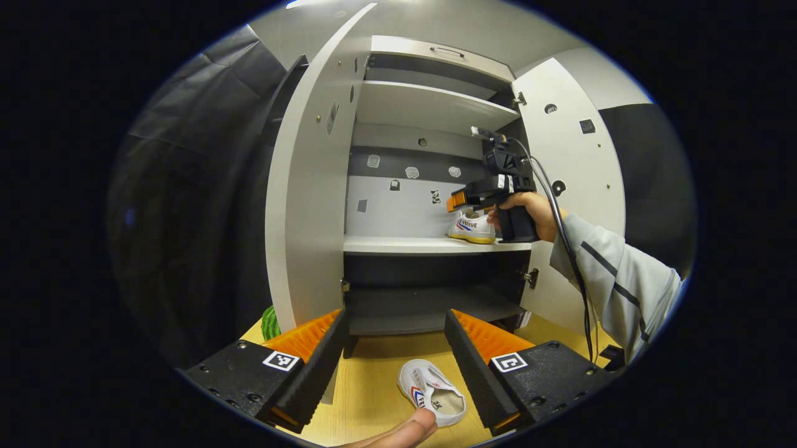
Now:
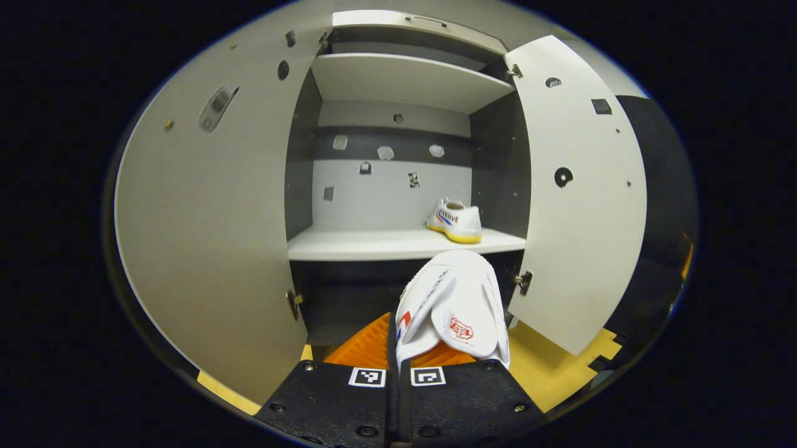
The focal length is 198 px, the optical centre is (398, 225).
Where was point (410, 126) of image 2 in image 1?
[432, 149]
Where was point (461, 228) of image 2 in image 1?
[479, 231]
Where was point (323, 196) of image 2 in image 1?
[357, 208]
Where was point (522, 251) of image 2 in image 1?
[529, 252]
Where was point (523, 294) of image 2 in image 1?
[532, 288]
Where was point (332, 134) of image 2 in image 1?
[366, 153]
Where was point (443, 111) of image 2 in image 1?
[459, 136]
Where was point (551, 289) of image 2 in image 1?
[555, 284]
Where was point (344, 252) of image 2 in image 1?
[390, 246]
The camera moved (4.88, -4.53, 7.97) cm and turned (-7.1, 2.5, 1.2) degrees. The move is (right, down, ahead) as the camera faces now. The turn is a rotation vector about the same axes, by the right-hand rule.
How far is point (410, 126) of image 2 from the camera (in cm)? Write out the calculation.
In image 1: (432, 149)
Lens distortion: too large to triangulate
Depth by eye ≈ 52.9 cm
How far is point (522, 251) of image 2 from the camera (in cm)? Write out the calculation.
In image 1: (529, 252)
Lens distortion: too large to triangulate
Depth by eye ≈ 35.6 cm
